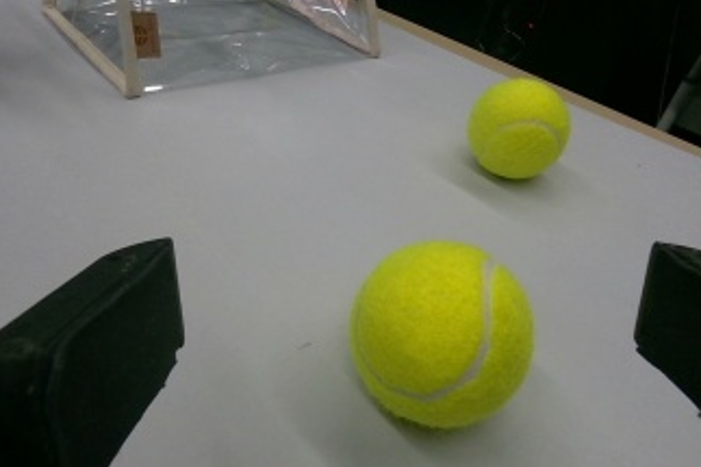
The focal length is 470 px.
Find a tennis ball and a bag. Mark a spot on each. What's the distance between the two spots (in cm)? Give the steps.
Tennis ball: at (441, 320), depth: about 14.5 cm
Bag: at (172, 27), depth: about 46.9 cm
Gap in the image plane: about 31.6 cm
Depth gap = 46.9 - 14.5 = 32.4 cm
Straight-line distance = sqrt(gap in the image plane^2 + depth gap^2) = sqrt(31.6^2 + 32.4^2) = 45.3 cm
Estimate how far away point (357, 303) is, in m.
0.170
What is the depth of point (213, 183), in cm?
28.0
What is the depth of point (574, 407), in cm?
19.5
